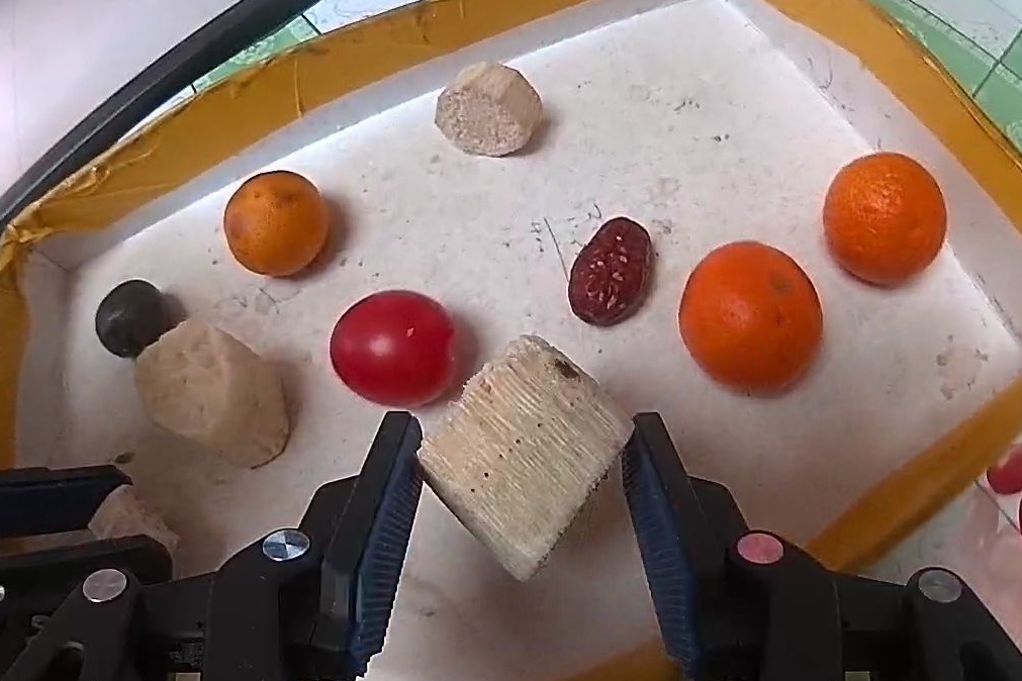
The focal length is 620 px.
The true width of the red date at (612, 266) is 19mm.
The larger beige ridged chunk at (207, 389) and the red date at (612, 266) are 105mm apart.
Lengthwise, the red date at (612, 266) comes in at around 28mm.
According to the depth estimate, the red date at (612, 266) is 155mm from the camera.
